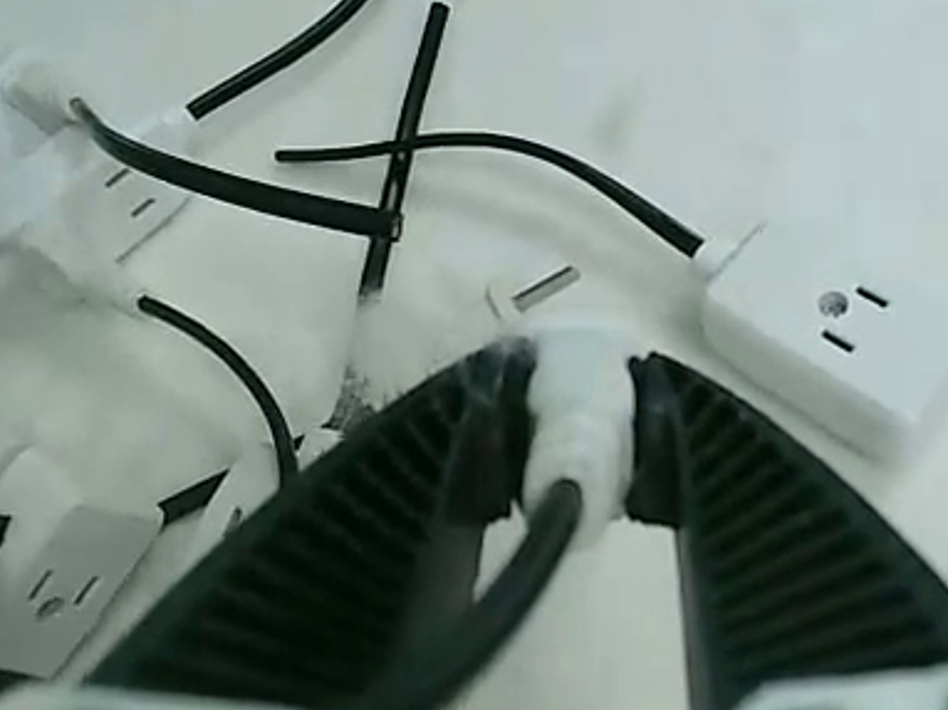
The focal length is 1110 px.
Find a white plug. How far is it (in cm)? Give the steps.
Pixel: (830, 332)
Opposite edges: (702, 251), (947, 410)
Apparent size = sqrt((947 - 702)^2 + (410 - 251)^2) = 292 px
True size: about 5.8 cm
Depth = focal length * true size / apparent size = 1110 * 5.8 / 292 = 22.0 cm
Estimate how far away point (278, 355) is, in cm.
26.2
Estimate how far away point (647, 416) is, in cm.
12.0
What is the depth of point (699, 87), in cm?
27.9
